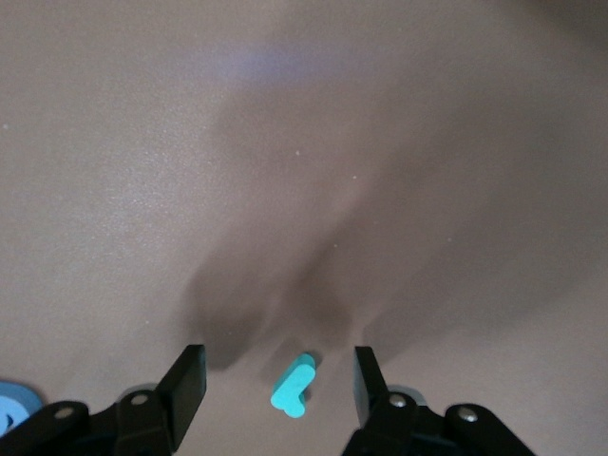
1. Quick sanity check: point (x=399, y=87) more than 10 centimetres out from the camera? Write 1 for yes and 0 for no.
1
2. Could you tell me how far apart point (x=208, y=437) and point (x=551, y=186) really are?
Looks like 19 centimetres.
3. Not the pixel distance, the real one: how far is point (x=332, y=336) from point (x=28, y=133)?
They're about 14 centimetres apart.
4. Quick one: depth of point (x=208, y=437)?
Roughly 17 centimetres.
5. How far does the camera sit from point (x=551, y=186)?
14 centimetres from the camera.
6. How far is point (x=571, y=125) to point (x=317, y=210)?
Straight line: 10 centimetres.
